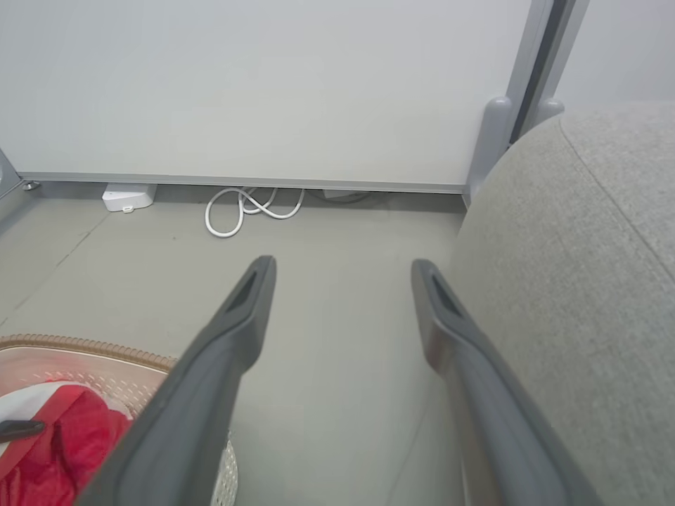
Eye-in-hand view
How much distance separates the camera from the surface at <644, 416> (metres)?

0.118 metres

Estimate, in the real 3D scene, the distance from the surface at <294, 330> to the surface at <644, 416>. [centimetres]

44.5 centimetres

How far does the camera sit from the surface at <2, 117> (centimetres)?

63.4 centimetres

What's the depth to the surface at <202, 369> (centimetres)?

6.9 centimetres

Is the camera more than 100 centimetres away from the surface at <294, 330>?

No

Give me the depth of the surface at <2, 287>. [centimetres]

59.5 centimetres

